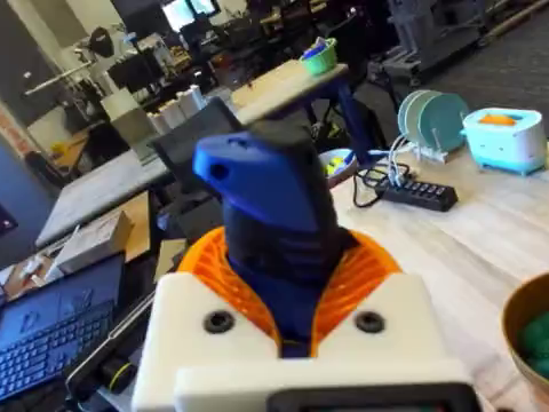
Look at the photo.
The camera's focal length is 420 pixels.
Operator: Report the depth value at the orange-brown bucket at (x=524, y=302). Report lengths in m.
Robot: 0.42 m
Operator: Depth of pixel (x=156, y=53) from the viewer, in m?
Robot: 4.61 m
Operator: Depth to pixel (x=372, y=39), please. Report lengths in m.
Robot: 4.19 m
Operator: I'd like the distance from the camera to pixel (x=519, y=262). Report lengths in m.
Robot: 0.52 m
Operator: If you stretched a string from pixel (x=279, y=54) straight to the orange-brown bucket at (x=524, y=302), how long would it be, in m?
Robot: 4.46 m
